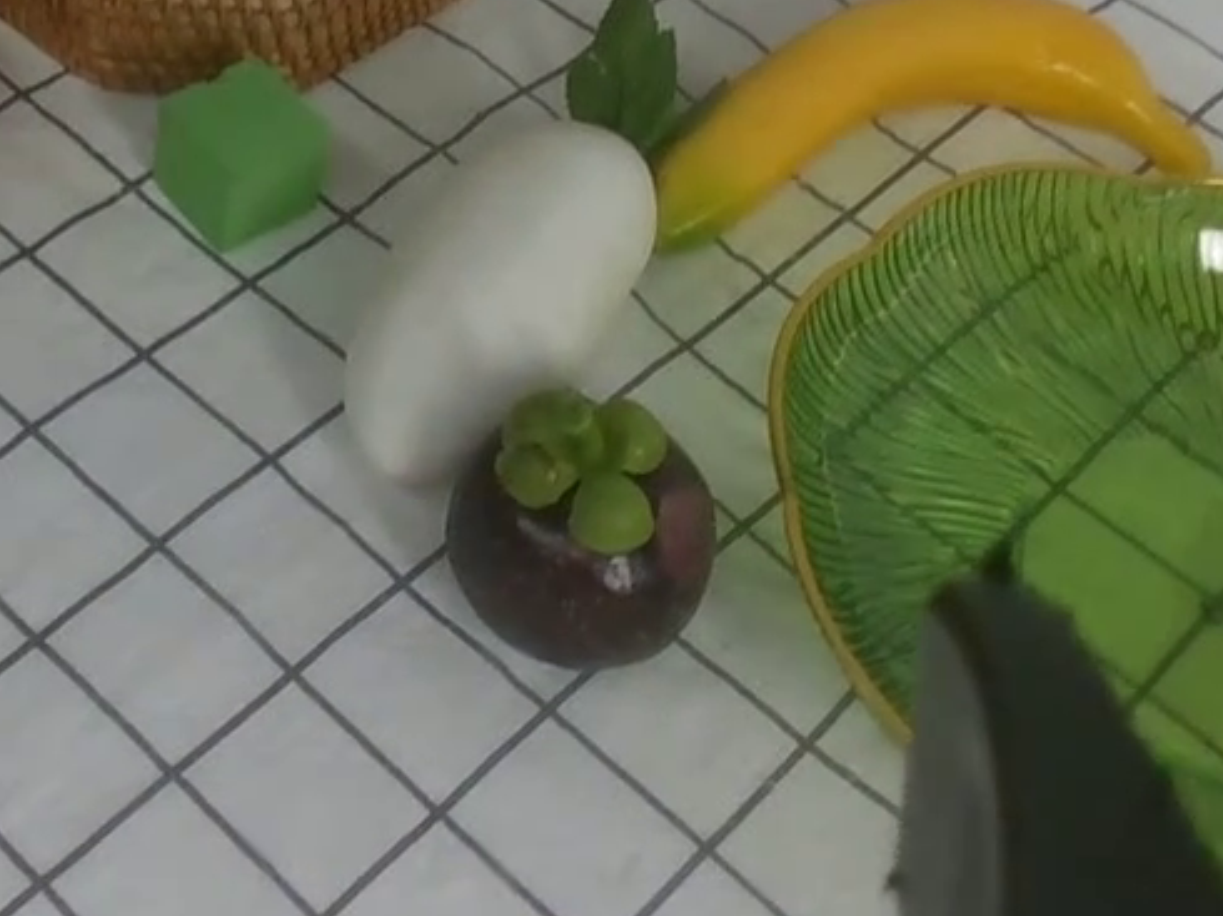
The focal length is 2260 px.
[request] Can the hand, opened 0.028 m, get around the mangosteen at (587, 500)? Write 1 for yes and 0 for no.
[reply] 0
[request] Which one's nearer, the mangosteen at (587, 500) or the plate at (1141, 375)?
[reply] mangosteen
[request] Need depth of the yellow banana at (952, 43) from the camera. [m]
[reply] 0.698
